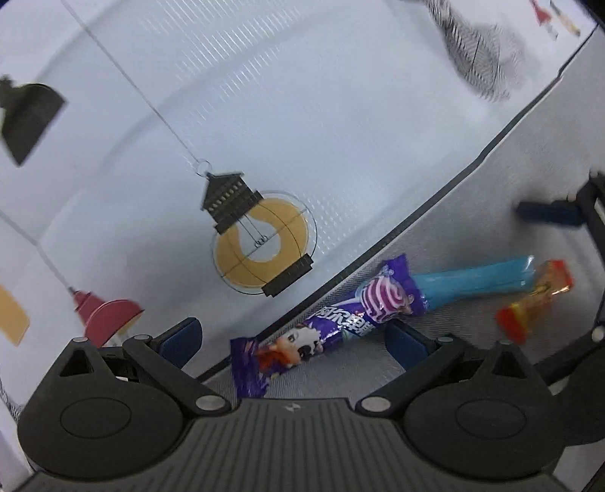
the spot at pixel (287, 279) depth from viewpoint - 0.161 meters
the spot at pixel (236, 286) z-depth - 0.163 meters
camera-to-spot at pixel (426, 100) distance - 0.161 meters
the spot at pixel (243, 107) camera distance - 0.151 meters
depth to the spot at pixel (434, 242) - 0.153 meters
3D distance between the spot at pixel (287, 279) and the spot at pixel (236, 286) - 0.030 meters
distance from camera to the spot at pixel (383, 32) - 0.146 meters
